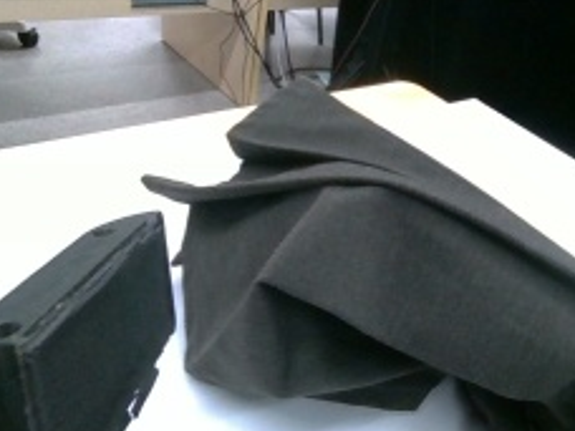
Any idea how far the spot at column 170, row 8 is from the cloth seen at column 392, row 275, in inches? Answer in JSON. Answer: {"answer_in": 57.5}
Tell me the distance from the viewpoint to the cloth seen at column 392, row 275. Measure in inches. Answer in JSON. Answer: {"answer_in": 8.7}
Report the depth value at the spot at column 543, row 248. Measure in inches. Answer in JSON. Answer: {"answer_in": 7.9}
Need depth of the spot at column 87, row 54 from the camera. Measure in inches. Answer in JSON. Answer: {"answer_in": 77.1}
